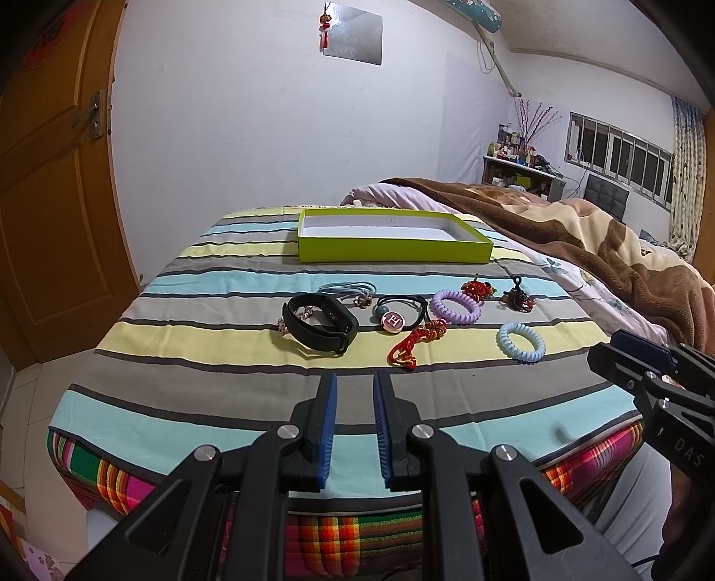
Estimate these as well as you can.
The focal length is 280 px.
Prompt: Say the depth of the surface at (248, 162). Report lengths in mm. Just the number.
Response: 1142

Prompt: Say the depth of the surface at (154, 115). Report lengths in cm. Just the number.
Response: 74.8

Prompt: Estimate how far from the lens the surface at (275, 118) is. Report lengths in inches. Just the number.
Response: 42.6

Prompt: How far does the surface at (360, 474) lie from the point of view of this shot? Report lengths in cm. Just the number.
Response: 13.1

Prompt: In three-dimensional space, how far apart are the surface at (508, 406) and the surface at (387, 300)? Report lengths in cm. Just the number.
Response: 15.9

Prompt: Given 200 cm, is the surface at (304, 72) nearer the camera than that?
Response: Yes.

